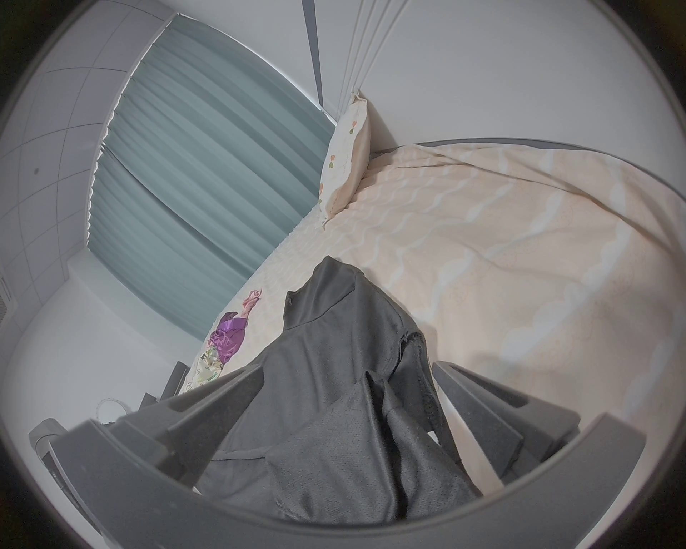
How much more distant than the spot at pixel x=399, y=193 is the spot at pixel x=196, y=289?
about 146.9 cm
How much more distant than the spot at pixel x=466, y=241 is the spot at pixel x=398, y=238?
about 9.3 cm
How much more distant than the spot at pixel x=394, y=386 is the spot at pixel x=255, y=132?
about 101.6 cm
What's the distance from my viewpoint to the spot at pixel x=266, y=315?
about 49.4 cm
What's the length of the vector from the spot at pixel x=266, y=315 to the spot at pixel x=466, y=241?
about 49.6 cm
